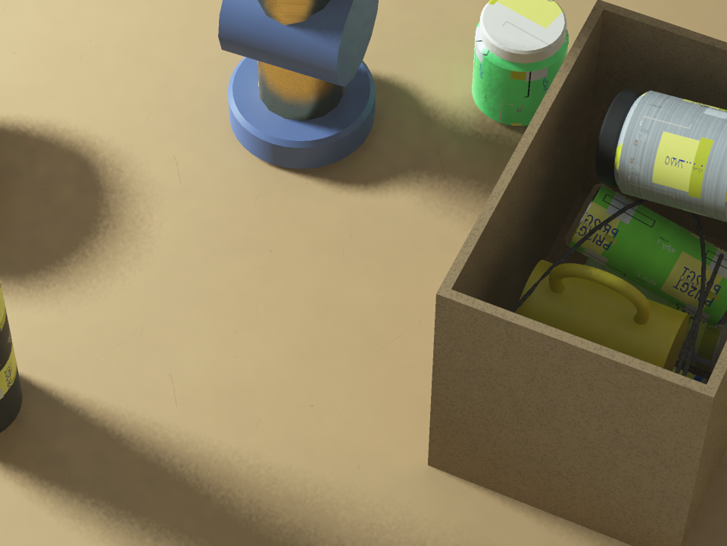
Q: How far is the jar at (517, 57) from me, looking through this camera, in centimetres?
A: 192 centimetres
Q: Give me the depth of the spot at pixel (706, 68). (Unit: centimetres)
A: 178 centimetres
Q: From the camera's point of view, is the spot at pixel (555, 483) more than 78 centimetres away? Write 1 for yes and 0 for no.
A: 1
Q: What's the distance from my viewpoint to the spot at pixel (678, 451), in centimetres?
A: 164 centimetres
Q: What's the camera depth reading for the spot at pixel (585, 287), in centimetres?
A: 171 centimetres
